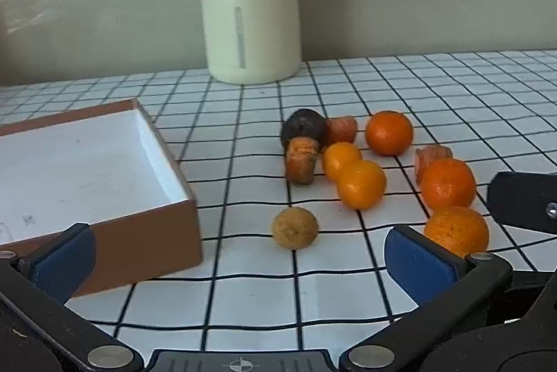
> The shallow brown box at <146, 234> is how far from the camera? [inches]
9.3 inches.
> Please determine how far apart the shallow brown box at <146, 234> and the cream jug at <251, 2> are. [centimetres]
38.9 centimetres.
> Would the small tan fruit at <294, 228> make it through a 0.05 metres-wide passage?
Yes.
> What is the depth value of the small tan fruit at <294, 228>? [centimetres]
26.0 centimetres.
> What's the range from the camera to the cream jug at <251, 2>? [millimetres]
555 millimetres.
